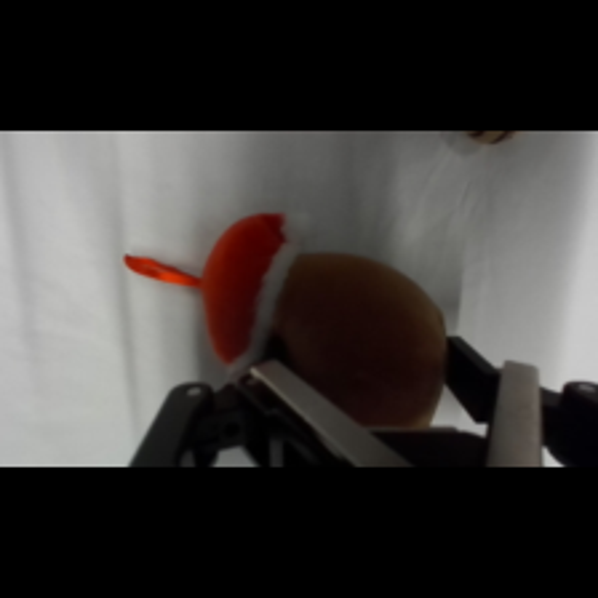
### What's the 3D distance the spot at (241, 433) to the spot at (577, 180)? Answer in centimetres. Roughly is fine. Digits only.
22

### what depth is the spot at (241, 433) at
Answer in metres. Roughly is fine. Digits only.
0.11

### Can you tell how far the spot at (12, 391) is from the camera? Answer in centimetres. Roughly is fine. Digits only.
18

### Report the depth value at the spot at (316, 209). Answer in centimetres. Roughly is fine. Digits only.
17

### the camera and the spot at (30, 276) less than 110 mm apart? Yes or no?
no

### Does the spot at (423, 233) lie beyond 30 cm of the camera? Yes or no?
no

